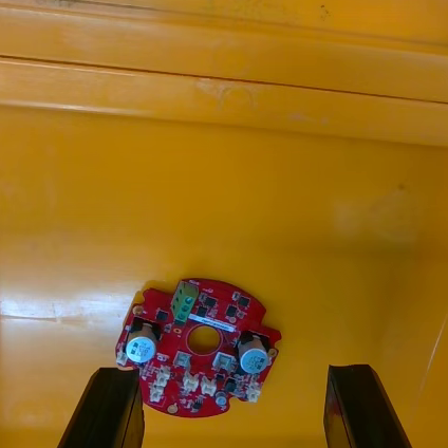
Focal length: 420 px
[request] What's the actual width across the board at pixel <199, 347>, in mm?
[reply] 91 mm
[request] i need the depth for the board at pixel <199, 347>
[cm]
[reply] 25 cm
